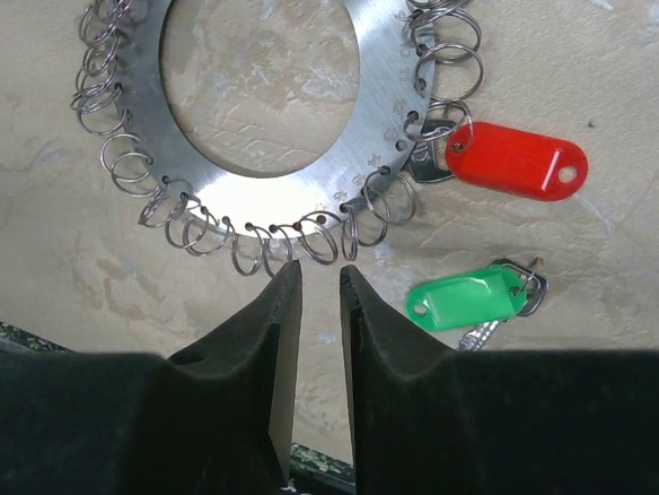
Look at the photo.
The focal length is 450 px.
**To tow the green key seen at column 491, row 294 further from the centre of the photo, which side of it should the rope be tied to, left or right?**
right

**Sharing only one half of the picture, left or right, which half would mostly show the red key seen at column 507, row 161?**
right

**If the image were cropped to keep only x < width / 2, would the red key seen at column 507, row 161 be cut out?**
yes

